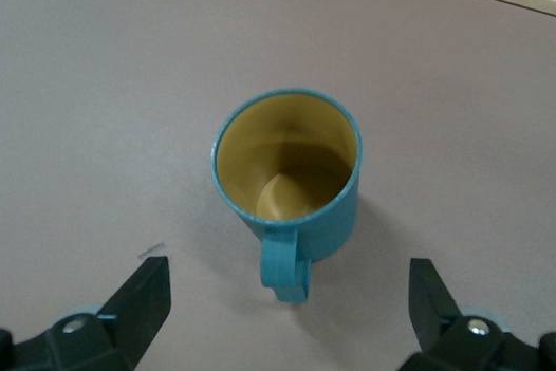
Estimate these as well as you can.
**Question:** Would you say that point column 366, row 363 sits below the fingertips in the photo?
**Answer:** Yes

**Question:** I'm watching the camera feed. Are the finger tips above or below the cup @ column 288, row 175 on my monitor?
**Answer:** Below

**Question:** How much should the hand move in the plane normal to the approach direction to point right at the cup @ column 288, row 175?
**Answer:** Left by 1.1 centimetres, then up by 1.0 centimetres

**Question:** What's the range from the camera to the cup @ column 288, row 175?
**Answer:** 32.0 centimetres

